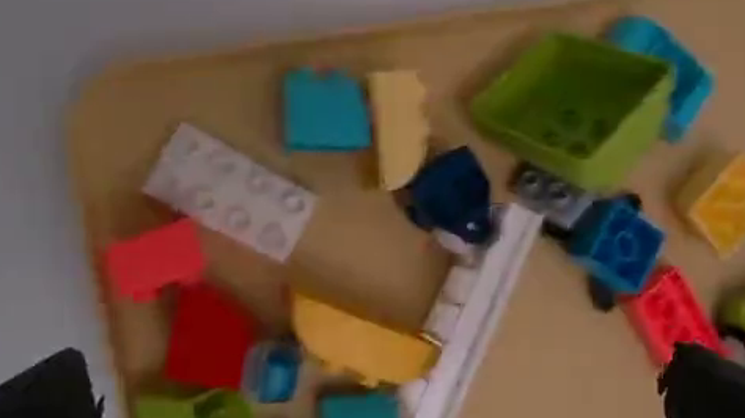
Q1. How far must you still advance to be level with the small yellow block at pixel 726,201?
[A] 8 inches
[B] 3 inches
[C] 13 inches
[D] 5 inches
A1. A

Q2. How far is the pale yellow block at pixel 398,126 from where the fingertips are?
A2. 7 inches.

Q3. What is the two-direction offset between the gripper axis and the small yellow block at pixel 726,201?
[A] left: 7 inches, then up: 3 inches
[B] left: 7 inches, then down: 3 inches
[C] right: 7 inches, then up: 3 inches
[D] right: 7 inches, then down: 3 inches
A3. D

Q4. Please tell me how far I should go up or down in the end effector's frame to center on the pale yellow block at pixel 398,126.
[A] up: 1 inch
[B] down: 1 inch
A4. B

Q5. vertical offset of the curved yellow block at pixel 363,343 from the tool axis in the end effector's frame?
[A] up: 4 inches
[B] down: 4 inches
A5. B

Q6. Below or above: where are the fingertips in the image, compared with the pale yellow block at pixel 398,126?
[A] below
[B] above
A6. A

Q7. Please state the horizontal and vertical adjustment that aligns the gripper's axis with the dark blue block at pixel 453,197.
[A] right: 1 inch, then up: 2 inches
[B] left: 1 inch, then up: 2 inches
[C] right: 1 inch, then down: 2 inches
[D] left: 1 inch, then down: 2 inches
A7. C

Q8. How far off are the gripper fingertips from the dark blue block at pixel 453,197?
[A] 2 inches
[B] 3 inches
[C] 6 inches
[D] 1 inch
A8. C

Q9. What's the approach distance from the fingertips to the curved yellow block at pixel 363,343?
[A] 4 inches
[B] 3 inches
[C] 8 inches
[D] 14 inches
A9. A

